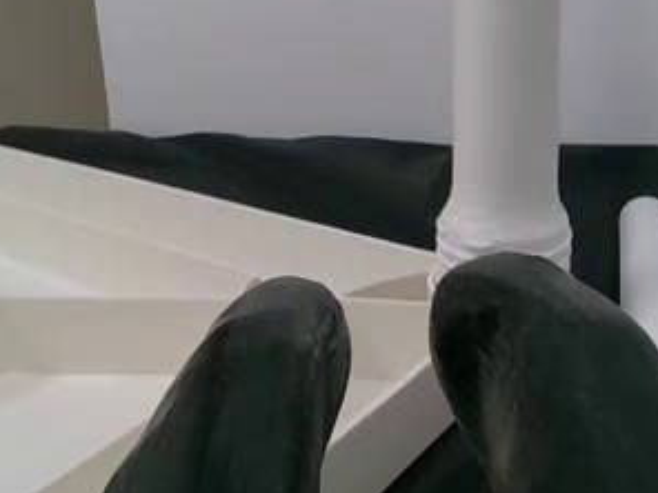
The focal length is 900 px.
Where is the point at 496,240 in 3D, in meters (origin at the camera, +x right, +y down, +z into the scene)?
(0.061, -0.003, 0.331)

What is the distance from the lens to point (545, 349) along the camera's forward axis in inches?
2.99

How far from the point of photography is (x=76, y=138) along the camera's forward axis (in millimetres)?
641

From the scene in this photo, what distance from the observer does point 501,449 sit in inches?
3.05

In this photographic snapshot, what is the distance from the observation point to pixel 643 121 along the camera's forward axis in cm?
54.9

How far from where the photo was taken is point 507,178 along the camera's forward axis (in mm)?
330

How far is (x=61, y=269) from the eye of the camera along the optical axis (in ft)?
1.226

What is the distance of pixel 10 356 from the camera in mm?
319

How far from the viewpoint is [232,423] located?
0.225 ft

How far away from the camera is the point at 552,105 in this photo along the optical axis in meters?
0.329
